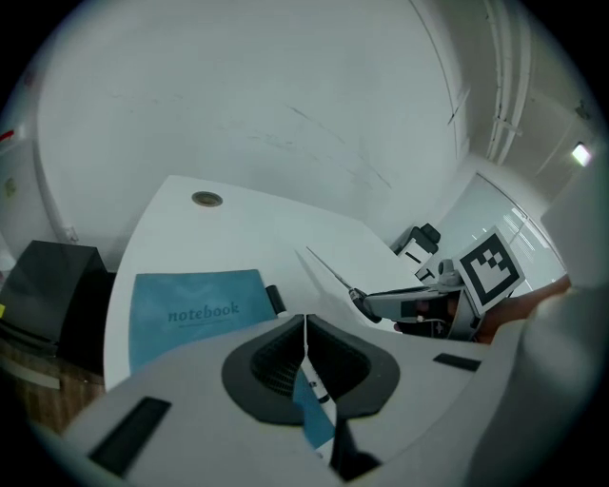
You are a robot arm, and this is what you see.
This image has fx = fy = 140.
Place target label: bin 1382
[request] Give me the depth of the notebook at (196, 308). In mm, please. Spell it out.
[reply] one hundred fifteen millimetres
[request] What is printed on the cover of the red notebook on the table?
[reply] The notebook is blue, not red; its cover says "notebook".
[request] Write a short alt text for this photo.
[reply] Gripper above a white table, fisheye view
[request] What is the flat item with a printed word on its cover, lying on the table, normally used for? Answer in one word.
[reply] Writing
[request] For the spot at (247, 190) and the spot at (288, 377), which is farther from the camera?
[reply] the spot at (247, 190)
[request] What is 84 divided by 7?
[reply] 12
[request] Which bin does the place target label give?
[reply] Bin 1382
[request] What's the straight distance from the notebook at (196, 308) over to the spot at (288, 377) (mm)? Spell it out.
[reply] one hundred six millimetres
